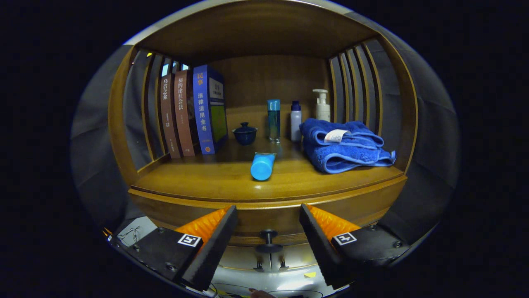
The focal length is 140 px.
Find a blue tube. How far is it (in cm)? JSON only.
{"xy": [263, 165], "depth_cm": 18.4}
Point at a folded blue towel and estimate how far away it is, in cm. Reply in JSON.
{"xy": [345, 150], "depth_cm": 18.6}
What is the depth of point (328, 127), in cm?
24.5
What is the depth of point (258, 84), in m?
0.401
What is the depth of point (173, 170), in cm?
23.2
